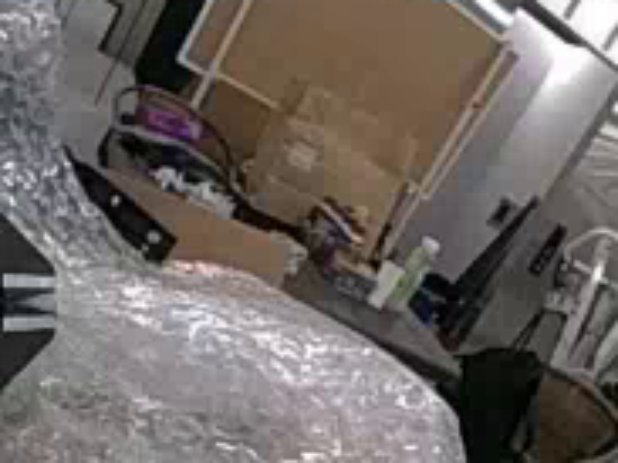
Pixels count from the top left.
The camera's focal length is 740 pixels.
[request] Looking at this photo, what's the depth of point column 535, row 441?
[reply] Approximately 2.05 m
[request] Where along the depth axis is point column 217, row 96, counting from the camera?
[reply] Approximately 3.44 m
[request] How far into the scene is point column 126, row 35, counting from the camera?
[reply] Approximately 5.74 m
[request] From this vantage point, how far off is point column 579, row 180?
[reply] Approximately 4.69 m
[request] Checking: how far is point column 217, row 96 from point column 528, row 255?
[reply] Approximately 2.38 m
